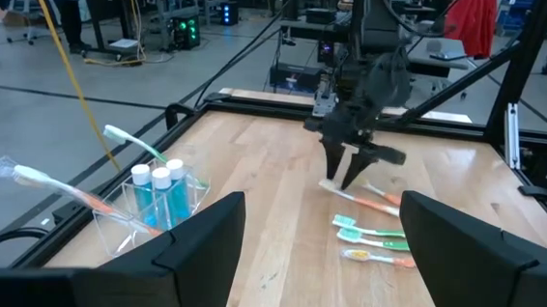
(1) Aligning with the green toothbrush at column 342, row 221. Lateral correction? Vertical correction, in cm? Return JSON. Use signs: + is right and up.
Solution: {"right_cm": 6.5, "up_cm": -21.5}
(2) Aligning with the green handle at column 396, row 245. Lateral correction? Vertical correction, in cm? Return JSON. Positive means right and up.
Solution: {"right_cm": 13.6, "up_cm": -22.7}
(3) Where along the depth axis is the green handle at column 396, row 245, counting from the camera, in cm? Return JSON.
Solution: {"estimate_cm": 44.2}
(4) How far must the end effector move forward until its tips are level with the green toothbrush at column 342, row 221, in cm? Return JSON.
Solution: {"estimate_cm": 31.5}
